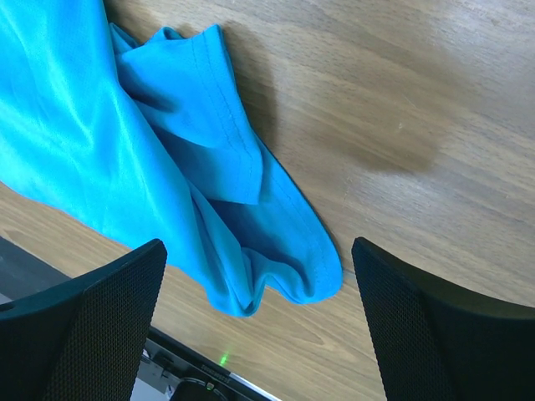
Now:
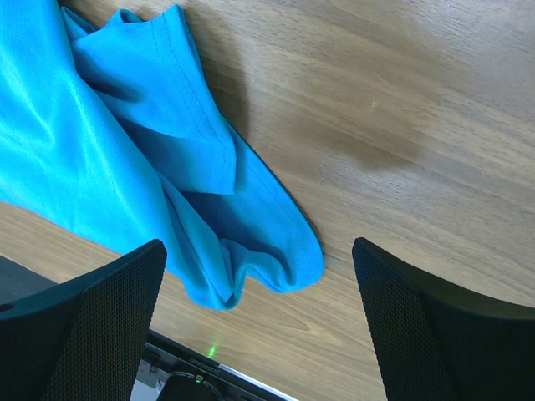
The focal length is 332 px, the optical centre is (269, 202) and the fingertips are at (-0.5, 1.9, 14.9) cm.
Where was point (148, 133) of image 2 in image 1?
[180, 142]
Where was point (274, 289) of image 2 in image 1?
[292, 300]
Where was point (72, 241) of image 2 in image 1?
[97, 243]
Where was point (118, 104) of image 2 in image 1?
[154, 114]
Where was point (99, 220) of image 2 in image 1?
[128, 223]
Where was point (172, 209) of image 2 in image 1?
[199, 215]
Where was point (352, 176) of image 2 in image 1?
[375, 194]
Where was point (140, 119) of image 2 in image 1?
[174, 129]
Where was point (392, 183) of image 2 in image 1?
[415, 202]
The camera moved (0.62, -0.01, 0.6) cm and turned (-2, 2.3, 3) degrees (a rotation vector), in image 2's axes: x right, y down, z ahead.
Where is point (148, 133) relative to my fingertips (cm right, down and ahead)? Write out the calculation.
Same point in image 1: (180, 142)
Lens distortion: small, but the point shifts too little to triangulate reliably
Depth by eye ~ 18.5 cm
Right of the camera = (x - centre x) * depth / focal length = (148 - 269) * 18.5 / 332 = -6.7 cm
Down from the camera = (y - centre y) * depth / focal length = (133 - 202) * 18.5 / 332 = -3.8 cm
From the fingertips = (right, down, depth) - fingertips = (-6.7, -3.8, 18.5) - (-0.5, 1.9, 14.9) = (-6.2, -5.7, 3.6) cm
Would closing now pinch that exact spot? no
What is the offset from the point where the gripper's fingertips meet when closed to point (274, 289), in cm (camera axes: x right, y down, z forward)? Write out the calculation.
Same point in image 1: (292, 300)
Lens distortion: small
Corrected for the turn = (292, 300) rotated by (2, -2.3, -3) degrees = (283, 286)
Parallax in x = 283 - 274 = 9 px, too small to triangulate
Depth by eye ~ 22.0 cm
Right of the camera = (x - centre x) * depth / focal length = (274 - 269) * 22.0 / 332 = 0.3 cm
Down from the camera = (y - centre y) * depth / focal length = (289 - 202) * 22.0 / 332 = 5.8 cm
From the fingertips = (right, down, depth) - fingertips = (0.3, 5.8, 22.0) - (-0.5, 1.9, 14.9) = (0.8, 3.9, 7.1) cm
Would closing now pinch that exact spot? no
